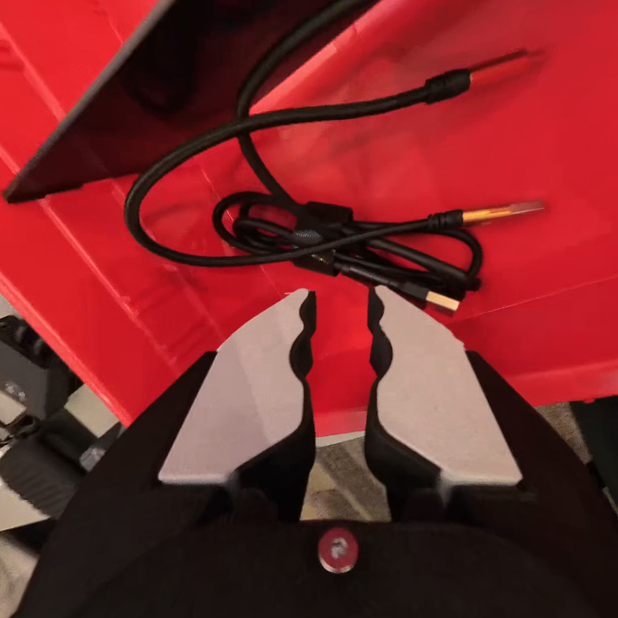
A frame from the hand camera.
For the log: distance between the spot at (564, 597) and the spot at (410, 36)? Roughly is fine. Reply in plain English. -> Measured in 3D, the distance from the spot at (564, 597) to the spot at (410, 36) is 16 centimeters.
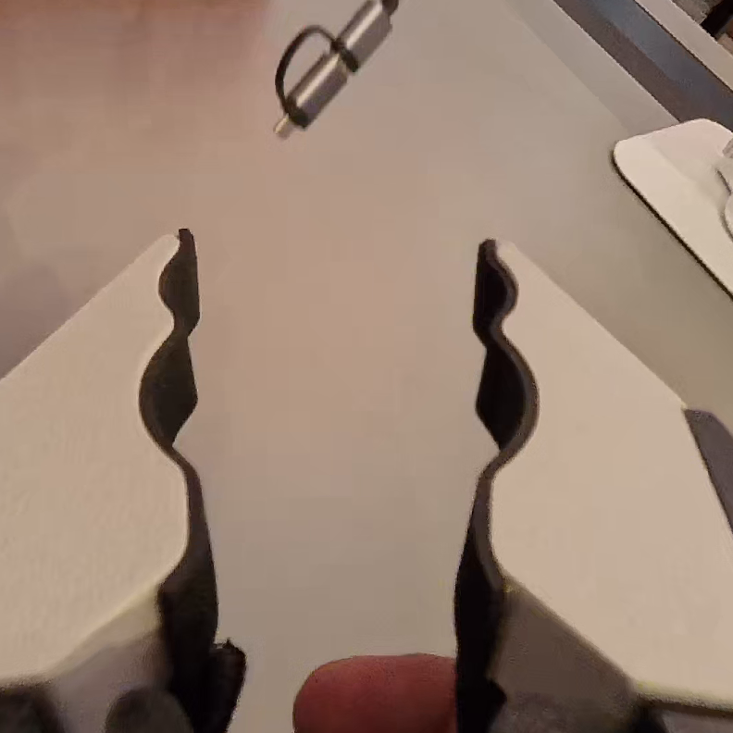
For the log: distance between the spot at (7, 331) and the spot at (225, 213)? Roughly is fine. Reply in plain English. -> Measured in 3D, the distance from the spot at (7, 331) to the spot at (225, 213) is 12 centimeters.
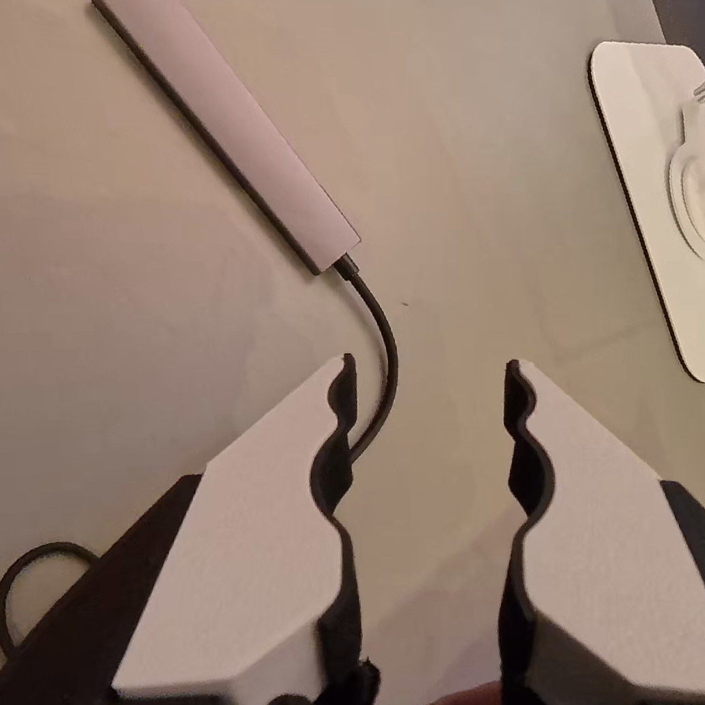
For the log: distance between the spot at (530, 90) and the spot at (493, 88)? Roughly is fine. Reply in plain English. -> Measured in 3D, the distance from the spot at (530, 90) to the spot at (493, 88) is 3 centimeters.
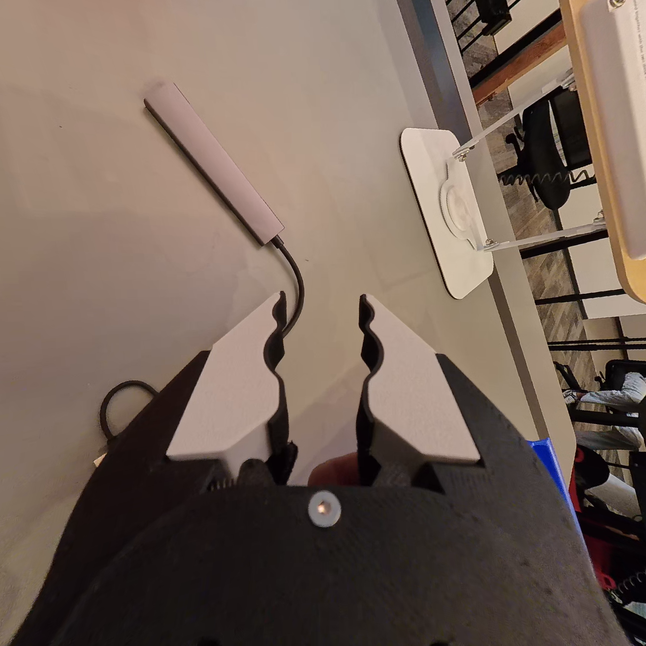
For the log: distance between the spot at (10, 388) and the spot at (136, 174)? Roughly is fine. Reply in plain English. -> Measured in 3D, the distance from the spot at (10, 388) to the spot at (136, 174) is 12 centimeters.
